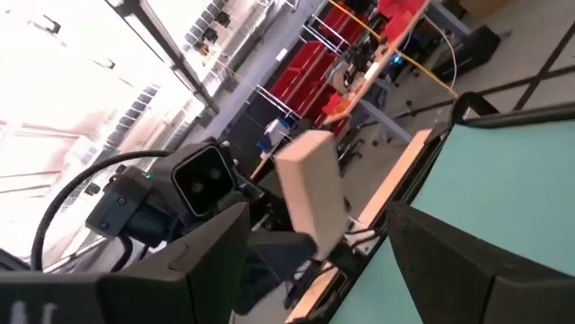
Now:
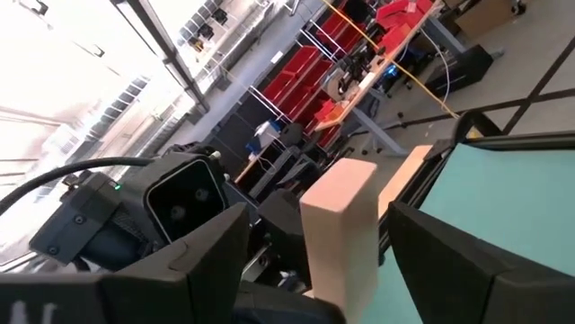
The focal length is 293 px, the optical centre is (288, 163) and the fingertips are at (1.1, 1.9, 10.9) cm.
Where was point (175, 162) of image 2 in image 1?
[192, 149]
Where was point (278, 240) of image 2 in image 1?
[277, 208]
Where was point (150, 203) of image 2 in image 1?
[176, 180]
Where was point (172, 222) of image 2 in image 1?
[193, 195]
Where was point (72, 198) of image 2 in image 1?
[114, 186]
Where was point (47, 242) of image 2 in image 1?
[99, 219]
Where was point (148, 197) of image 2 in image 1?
[174, 175]
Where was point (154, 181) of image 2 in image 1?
[178, 162]
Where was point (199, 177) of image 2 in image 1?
[212, 160]
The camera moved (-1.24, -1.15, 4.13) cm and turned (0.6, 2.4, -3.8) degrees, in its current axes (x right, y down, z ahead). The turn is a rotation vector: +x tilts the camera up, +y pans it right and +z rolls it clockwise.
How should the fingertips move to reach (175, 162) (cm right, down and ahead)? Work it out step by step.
Match in image 1: (192, 149)
Lens distortion: small
Without the rotation = (192, 149) rotated by (-0.6, -2.4, 3.8) degrees = (179, 145)
Disparity in y = 145 - 162 = -17 px
Pixels from centre = 145 - 163 = -18 px
Depth = (focal length × move down - pixels from centre × move ahead) / disparity = (293 × (-1.15) - (-18) × 4.13) / (-17) = (-336.95 - (-74.34)) / (-17) = -262.61 / (-17) = 15.4 cm
Right of the camera = (x - centre x) × depth / focal length = (175 - 288) × 15.4 / 293 = -5.9 cm
Down from the camera = (y - centre y) × depth / focal length = (162 - 163) × 15.4 / 293 = -0.1 cm
Offset = (right, down, depth) - fingertips = (-5.9, -0.1, 15.4) - (1.1, 1.9, 10.9) = (-7.0, -2.0, 4.5) cm
If I closed now, would that point be between the fingertips? no
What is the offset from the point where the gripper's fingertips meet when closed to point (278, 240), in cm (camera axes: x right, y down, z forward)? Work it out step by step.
Match in image 1: (277, 208)
Lens distortion: small
Without the rotation = (277, 208) rotated by (-0.6, -2.4, 3.8) degrees = (262, 210)
Disparity in y = 210 - 240 = -30 px
Pixels from centre = 210 - 163 = 47 px
Depth = (focal length × move down - pixels from centre × move ahead) / disparity = (293 × (-1.15) - 47 × 4.13) / (-30) = (-336.95 - 194.11) / (-30) = -531.06 / (-30) = 17.7 cm
Right of the camera = (x - centre x) × depth / focal length = (278 - 288) × 17.7 / 293 = -0.6 cm
Down from the camera = (y - centre y) × depth / focal length = (240 - 163) × 17.7 / 293 = 4.7 cm
Offset = (right, down, depth) - fingertips = (-0.6, 4.7, 17.7) - (1.1, 1.9, 10.9) = (-1.7, 2.8, 6.8) cm
If I closed now, would that point be between the fingertips? no
